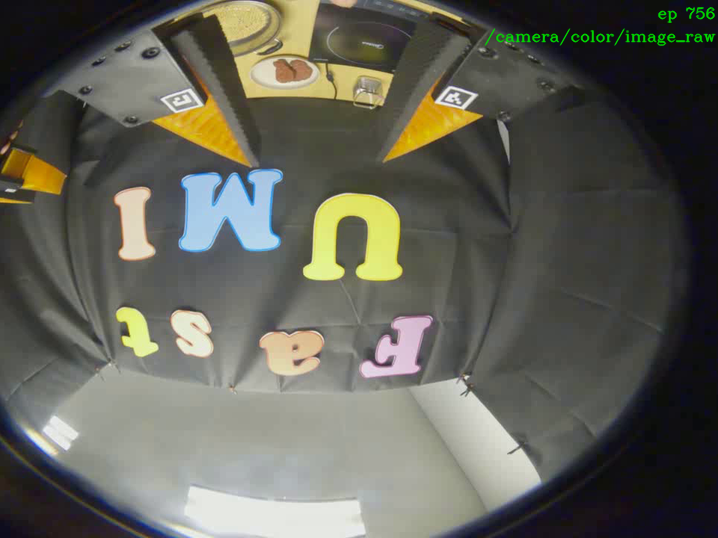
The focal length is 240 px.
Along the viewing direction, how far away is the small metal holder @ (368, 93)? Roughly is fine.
56 centimeters
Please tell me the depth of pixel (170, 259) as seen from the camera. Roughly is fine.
68 centimeters
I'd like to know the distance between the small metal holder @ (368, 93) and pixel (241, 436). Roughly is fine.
303 centimeters
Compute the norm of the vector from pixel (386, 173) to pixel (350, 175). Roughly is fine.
13 centimeters
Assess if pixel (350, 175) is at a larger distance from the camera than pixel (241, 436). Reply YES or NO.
NO
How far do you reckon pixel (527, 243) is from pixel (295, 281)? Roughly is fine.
95 centimeters
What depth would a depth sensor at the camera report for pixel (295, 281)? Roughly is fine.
83 centimeters
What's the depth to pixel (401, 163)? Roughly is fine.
78 centimeters
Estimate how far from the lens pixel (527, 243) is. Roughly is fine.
81 centimeters
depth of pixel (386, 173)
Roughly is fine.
78 centimeters
